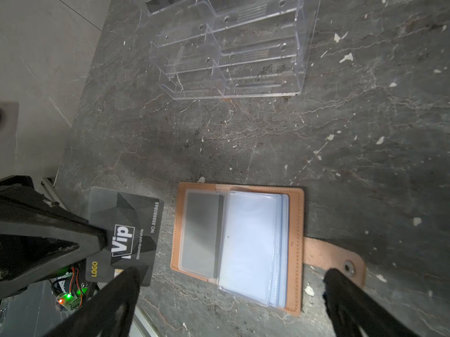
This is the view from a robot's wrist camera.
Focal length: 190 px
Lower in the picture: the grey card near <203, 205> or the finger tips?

the finger tips

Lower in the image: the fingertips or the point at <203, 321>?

the point at <203, 321>

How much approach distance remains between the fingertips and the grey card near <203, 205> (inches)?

5 in

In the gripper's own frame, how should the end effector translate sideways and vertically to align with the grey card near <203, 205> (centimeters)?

3 cm to the left, then 5 cm down

